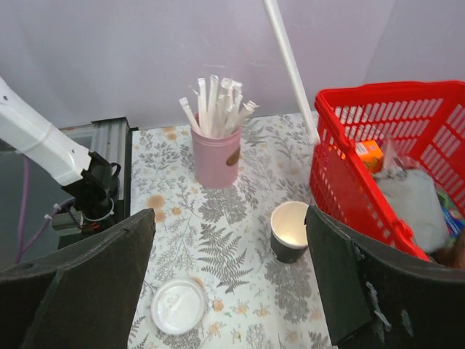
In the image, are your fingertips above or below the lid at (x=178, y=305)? The fingertips appear above the lid at (x=178, y=305) in the image.
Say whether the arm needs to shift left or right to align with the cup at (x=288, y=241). That's right.
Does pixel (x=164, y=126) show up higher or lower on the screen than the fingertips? Pixel (x=164, y=126) is higher in the picture.
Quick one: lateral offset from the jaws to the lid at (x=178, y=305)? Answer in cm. Approximately 9.3 centimetres left.
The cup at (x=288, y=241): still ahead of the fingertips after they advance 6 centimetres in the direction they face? Yes
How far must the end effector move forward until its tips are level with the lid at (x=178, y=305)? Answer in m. Still 0.066 metres.
